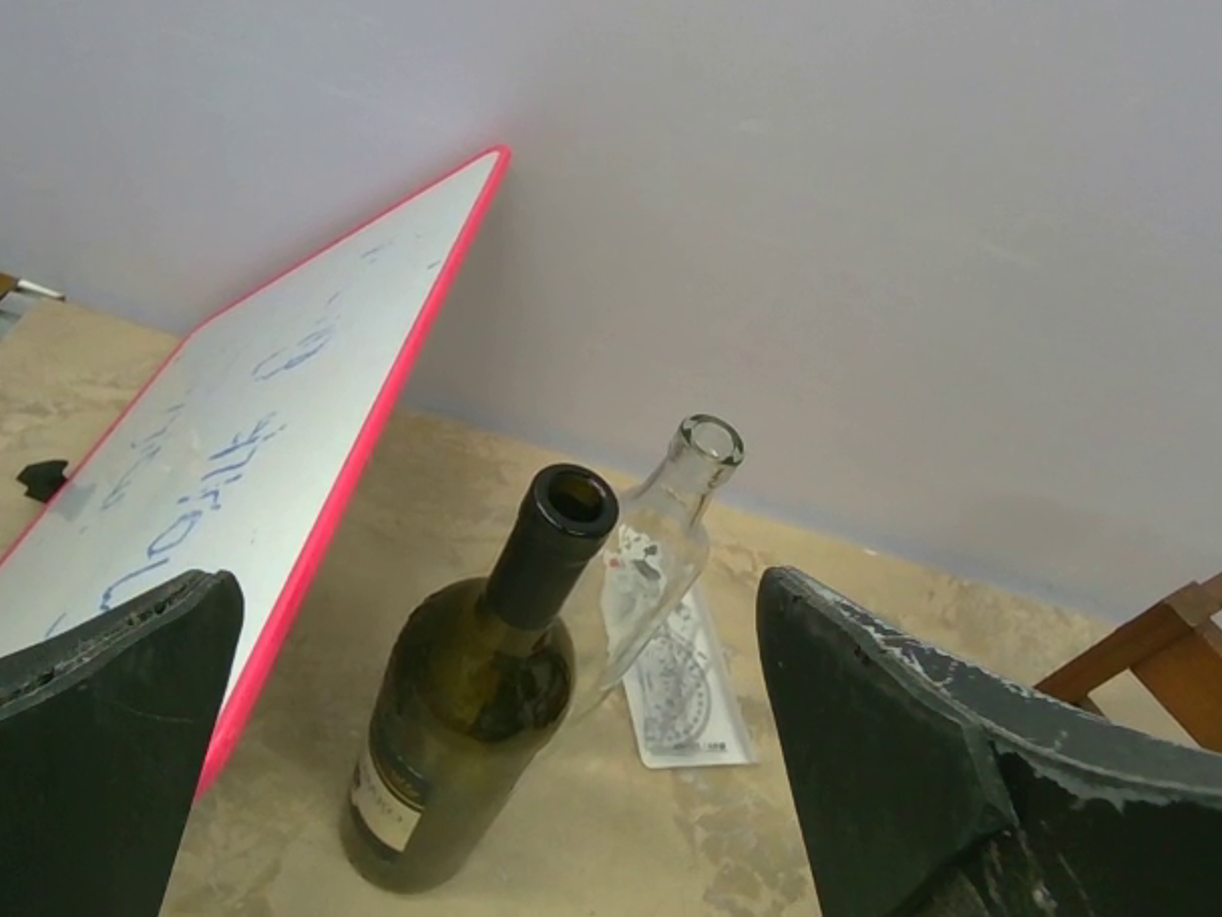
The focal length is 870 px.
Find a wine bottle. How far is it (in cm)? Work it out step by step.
Location: (475, 690)
Endpoints: (395, 648), (568, 706)
Span in the image = √((568 - 395)² + (706 - 648)²) = 182 px
Real span ≈ 7.1 cm
Distance = focal length × real span / span in the image = 870 × 7.1 / 182 = 33.9 cm
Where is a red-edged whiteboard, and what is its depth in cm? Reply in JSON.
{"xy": [210, 485], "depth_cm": 36.4}
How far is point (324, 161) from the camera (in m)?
0.548
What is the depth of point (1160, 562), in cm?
69.7
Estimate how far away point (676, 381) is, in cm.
63.5
